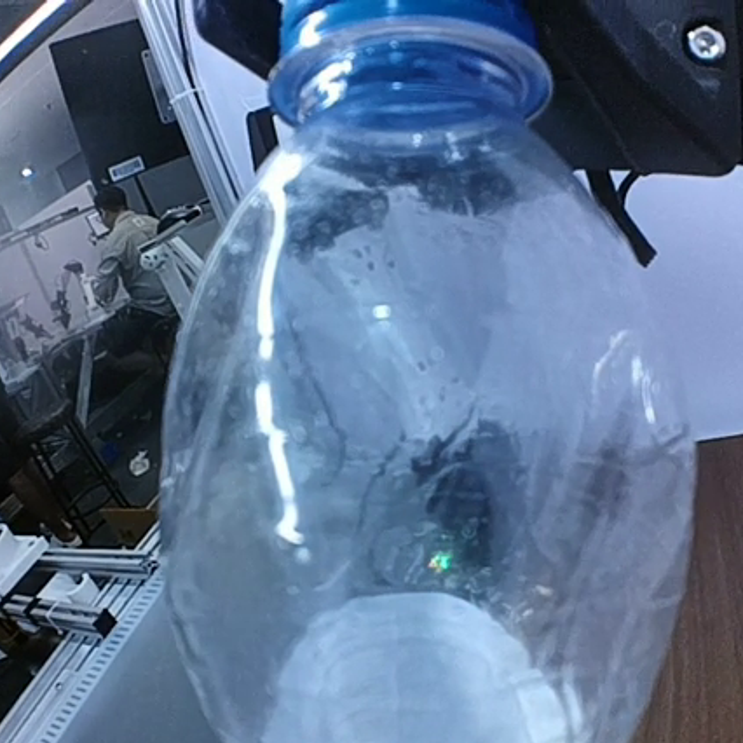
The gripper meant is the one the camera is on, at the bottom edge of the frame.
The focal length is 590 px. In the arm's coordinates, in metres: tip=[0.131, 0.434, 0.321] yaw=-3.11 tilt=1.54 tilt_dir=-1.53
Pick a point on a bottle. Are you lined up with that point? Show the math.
Bottle: pixel (428, 470)
Going straight down, the gripper lands at: (417, 731)
Error right in the picture ≈ 0.020 m
Error up in the picture ≈ -0.014 m, after correcting for the viewing angle (in raw pixels, the point is above the landing spot)
Picture right, in the arm's axes = (cos(yaw), sin(yaw)) = (cos(-3.11), sin(-3.11)) = (-1.000, -0.032)
Picture up, in the arm's axes = (-sin(yaw), cos(yaw)) = (0.032, -1.000)
Move = error right × picture right + error up × picture up = 0.020 × (-1.000, -0.032) + (-0.014) × (0.032, -1.000) = (-0.020, 0.013) m
New position = tip + move = (0.131, 0.434) + (-0.020, 0.013) = (0.111, 0.447) m
Length of the move = √((-0.020)² + 0.013²) = 0.024 m
Lined up (within 0.02 m)? 0.024 ≥ 0.02, so no
